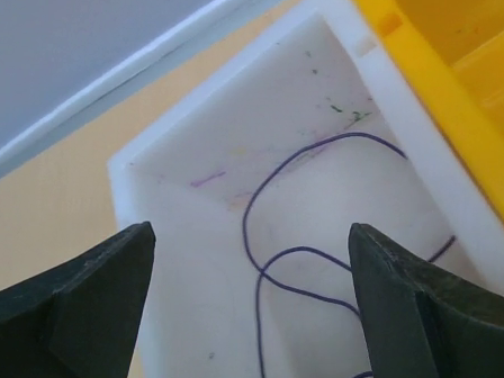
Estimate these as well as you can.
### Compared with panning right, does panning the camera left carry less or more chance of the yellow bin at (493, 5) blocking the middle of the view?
less

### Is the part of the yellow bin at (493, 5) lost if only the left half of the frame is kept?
yes

